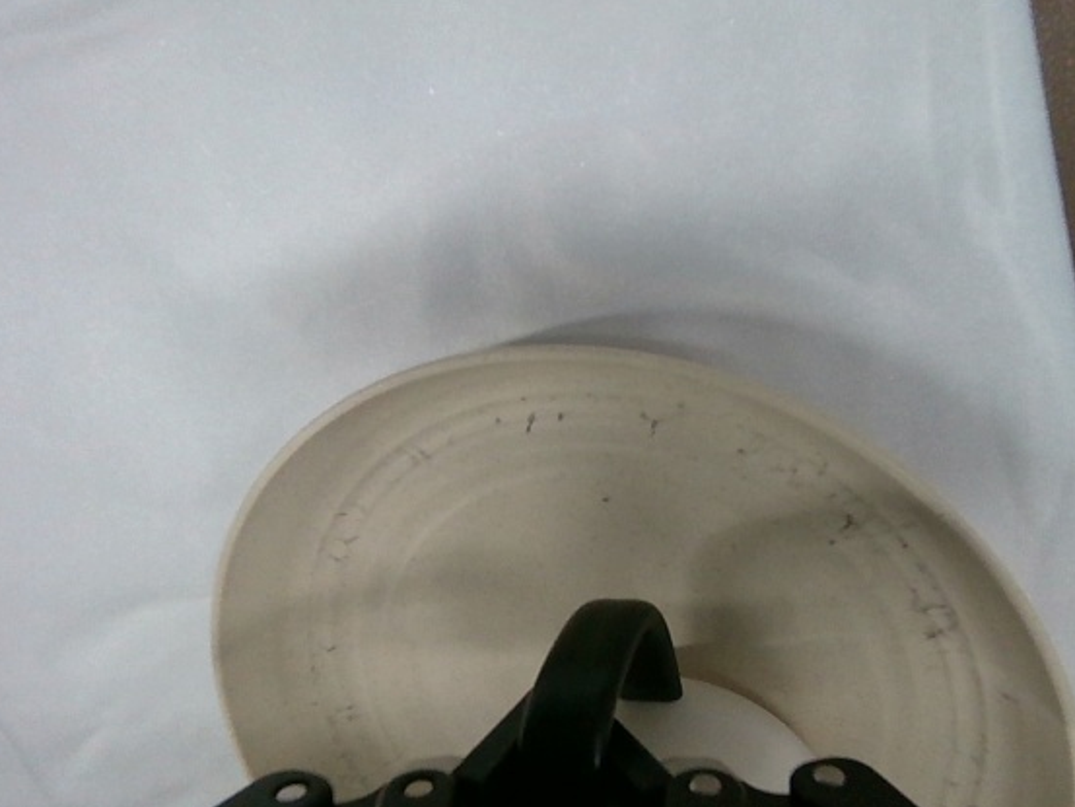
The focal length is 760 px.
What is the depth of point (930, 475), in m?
0.18
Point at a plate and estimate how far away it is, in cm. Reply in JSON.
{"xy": [572, 491], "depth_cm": 20.0}
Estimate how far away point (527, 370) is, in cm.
18.9
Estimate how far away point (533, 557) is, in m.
0.21
